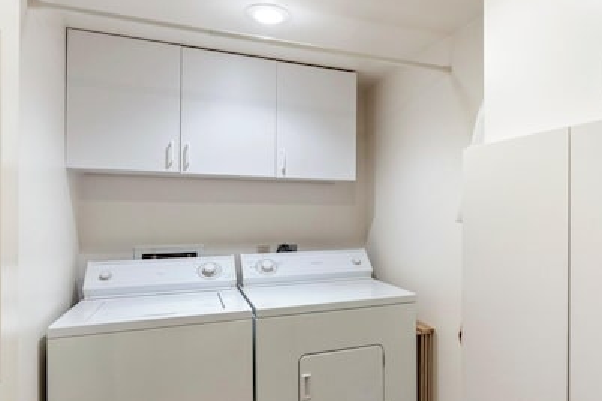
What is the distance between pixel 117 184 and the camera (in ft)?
8.94

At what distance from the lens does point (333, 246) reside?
307 cm

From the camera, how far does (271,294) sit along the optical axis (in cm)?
238

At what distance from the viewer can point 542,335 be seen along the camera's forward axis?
1052mm

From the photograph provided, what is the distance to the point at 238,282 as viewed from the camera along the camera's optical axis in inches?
108

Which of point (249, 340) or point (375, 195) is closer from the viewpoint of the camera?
point (249, 340)

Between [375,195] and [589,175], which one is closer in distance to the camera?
[589,175]

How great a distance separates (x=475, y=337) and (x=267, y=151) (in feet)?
5.55

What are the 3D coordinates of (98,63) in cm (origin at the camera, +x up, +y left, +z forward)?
(69, 100, 239)

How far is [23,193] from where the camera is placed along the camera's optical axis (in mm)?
1696

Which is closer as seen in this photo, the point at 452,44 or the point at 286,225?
the point at 452,44

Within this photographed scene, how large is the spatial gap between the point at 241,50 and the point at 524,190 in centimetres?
189

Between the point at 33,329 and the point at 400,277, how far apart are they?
5.99 ft

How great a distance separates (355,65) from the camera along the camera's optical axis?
269 centimetres

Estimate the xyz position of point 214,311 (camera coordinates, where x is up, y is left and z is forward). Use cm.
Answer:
(-51, 37, 200)

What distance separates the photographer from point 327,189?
3.07 metres

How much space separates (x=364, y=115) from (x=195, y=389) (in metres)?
2.16

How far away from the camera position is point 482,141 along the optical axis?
150 cm

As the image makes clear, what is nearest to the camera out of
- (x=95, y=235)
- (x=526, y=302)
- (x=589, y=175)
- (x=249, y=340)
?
(x=589, y=175)

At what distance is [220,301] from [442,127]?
147 centimetres

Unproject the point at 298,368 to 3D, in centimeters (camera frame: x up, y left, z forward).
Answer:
(-80, 0, 202)

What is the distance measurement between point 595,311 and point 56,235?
217cm

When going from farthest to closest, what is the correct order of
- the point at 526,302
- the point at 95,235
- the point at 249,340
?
1. the point at 95,235
2. the point at 249,340
3. the point at 526,302
